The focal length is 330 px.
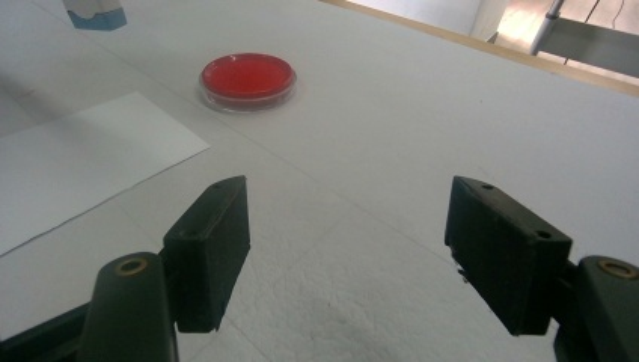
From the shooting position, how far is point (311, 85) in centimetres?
29.3

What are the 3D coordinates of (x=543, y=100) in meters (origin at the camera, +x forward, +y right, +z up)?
(0.298, 0.206, 0.074)

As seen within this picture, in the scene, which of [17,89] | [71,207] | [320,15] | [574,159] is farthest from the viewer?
[320,15]

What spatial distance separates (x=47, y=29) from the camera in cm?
35.1

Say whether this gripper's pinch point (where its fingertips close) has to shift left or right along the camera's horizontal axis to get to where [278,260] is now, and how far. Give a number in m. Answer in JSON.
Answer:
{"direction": "left", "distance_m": 0.029}

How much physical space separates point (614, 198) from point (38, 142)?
37.9 cm

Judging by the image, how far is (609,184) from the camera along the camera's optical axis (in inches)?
8.67

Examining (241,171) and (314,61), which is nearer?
(241,171)

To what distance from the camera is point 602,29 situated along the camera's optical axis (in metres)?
1.27

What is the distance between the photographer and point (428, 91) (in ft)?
0.98

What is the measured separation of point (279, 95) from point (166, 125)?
0.09m

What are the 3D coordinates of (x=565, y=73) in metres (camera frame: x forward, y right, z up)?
(0.378, 0.287, 0.125)

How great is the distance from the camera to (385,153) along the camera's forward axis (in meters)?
0.23

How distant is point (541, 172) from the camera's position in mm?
224

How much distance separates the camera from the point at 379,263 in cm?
16.5

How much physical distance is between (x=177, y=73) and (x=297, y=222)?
0.669 ft

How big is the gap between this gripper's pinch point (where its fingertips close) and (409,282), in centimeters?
7.2

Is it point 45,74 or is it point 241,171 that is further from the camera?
point 45,74

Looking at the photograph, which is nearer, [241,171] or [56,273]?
[56,273]

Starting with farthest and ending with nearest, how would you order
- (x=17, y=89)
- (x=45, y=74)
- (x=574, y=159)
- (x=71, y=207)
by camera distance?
(x=45, y=74) > (x=17, y=89) > (x=574, y=159) > (x=71, y=207)

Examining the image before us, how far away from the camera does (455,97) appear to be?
292 mm

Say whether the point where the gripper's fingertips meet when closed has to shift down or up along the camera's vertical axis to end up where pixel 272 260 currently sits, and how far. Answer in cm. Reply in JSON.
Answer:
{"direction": "down", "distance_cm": 3.3}

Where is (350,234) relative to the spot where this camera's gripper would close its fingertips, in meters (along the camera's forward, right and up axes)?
(0.065, 0.008, -0.023)

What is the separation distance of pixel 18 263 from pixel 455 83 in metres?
0.34

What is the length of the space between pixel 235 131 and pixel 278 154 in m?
0.04

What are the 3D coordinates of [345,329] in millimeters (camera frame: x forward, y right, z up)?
(140, 12, -64)
